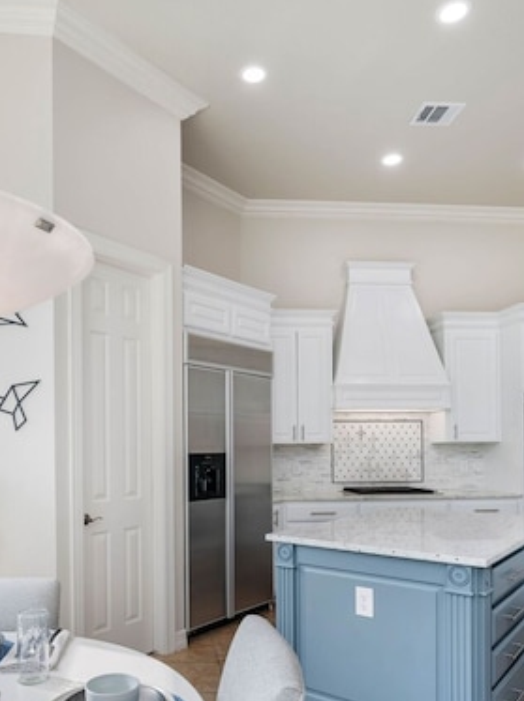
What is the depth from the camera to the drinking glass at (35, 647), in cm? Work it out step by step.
Edge pixels: (34, 608), (34, 684)
True span across the view: about 19.6 cm
Apparent span = 684 - 608 = 76 px
Focal length: about 580 px
Depth = focal length * true span / apparent span = 580 * 19.6 / 76 = 149.6 cm
